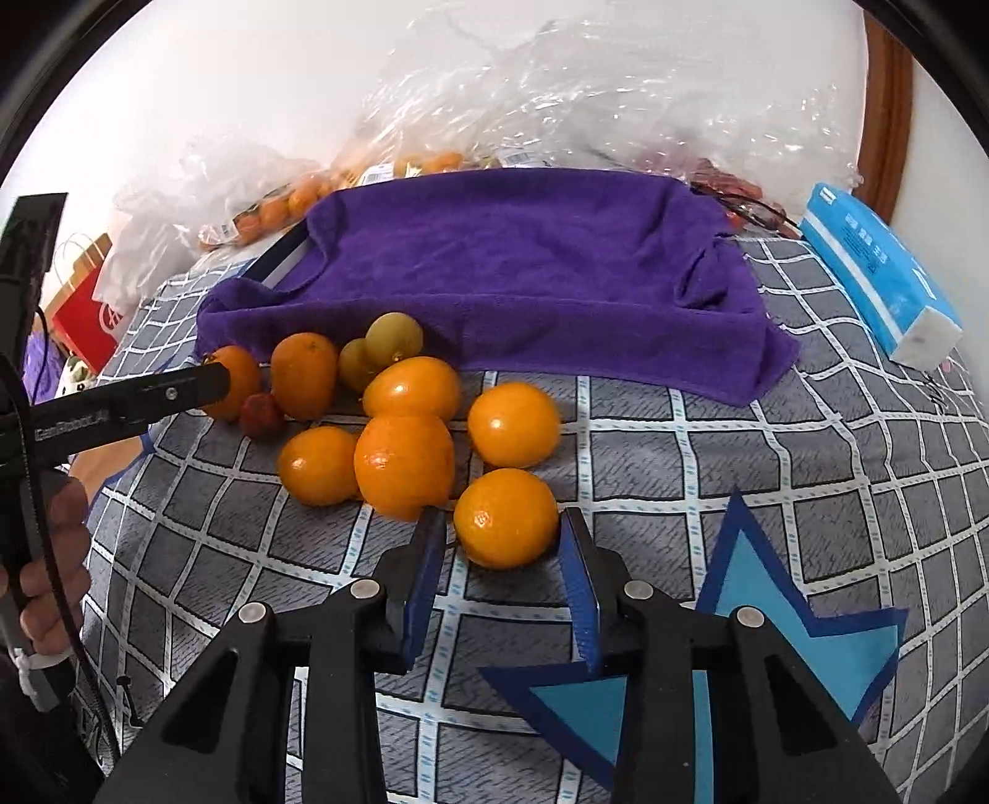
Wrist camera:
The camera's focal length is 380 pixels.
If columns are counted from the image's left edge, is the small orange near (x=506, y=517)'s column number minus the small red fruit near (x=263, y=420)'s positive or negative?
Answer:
positive
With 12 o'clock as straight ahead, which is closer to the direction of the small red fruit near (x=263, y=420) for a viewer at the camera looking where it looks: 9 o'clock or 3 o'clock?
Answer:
9 o'clock
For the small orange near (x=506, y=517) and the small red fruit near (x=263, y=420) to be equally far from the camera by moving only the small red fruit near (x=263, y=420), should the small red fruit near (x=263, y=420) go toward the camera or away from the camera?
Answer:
toward the camera
